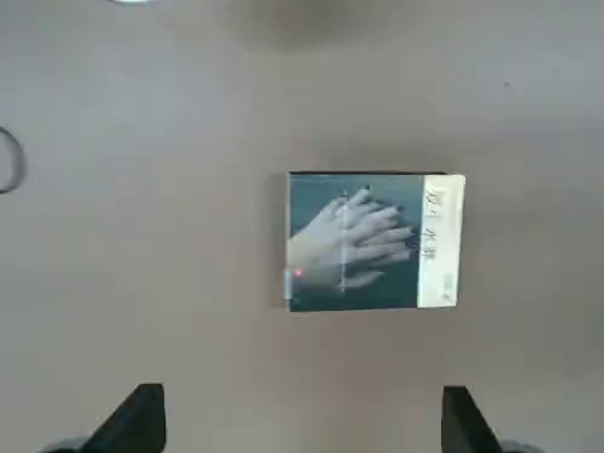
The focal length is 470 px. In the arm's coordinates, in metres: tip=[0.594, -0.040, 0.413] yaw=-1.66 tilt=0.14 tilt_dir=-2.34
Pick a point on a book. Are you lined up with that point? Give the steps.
Book: at (373, 238)
Spot straight below the gripper: (293, 213)
Error right in the picture ≈ 0.093 m
Error up in the picture ≈ -0.033 m
Picture right, in the arm's axes = (cos(yaw), sin(yaw)) = (cos(-1.66), sin(-1.66)) = (-0.089, -0.996)
Picture up, in the arm's axes = (-sin(yaw), cos(yaw)) = (0.996, -0.089)
Move = error right · picture right + error up · picture up = 0.093 · (-0.089, -0.996) + (-0.033) · (0.996, -0.089) = (-0.041, -0.090) m
Target = tip + move = (0.594, -0.040) + (-0.041, -0.090) = (0.553, -0.130) m
Distance to move = √((-0.041)² + (-0.090)²) = 0.099 m
Lined up (within 0.02 m)? 0.099 ≥ 0.02, so no
